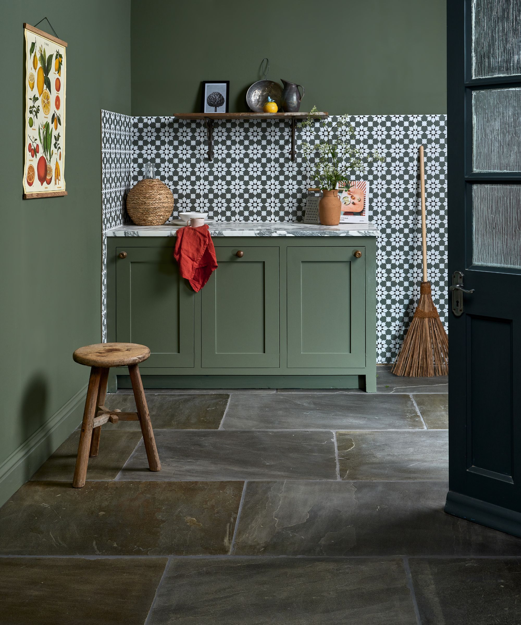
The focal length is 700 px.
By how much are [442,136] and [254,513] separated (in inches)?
129

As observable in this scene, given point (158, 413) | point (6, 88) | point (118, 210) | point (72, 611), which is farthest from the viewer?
point (118, 210)

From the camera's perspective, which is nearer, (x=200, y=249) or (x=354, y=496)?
(x=354, y=496)

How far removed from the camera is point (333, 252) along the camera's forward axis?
4.34m

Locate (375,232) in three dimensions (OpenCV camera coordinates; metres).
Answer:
(0.70, -0.48, 4.28)

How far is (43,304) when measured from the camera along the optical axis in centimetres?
330

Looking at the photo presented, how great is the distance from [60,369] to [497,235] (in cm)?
219

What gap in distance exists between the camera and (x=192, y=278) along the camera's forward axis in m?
4.33

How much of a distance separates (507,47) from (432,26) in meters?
2.65

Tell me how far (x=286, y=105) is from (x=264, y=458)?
2580mm

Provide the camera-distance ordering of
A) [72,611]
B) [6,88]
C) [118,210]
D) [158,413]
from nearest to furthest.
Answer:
1. [72,611]
2. [6,88]
3. [158,413]
4. [118,210]

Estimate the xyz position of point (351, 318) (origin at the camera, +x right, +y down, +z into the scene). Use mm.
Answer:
(563, 35, 4375)

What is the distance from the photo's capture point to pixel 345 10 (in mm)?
4879

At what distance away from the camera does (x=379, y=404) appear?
13.7 ft

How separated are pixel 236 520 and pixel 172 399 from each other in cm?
169

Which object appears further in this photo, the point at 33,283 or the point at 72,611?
the point at 33,283

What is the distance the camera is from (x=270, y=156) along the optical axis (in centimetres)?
504

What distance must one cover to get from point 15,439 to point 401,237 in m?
3.11

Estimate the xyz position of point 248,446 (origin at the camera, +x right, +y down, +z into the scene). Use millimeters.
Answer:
(-60, 660, 3473)

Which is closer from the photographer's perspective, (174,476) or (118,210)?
(174,476)

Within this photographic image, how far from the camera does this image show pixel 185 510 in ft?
9.09

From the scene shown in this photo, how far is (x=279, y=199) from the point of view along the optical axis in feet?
16.6

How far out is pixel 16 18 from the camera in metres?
2.89
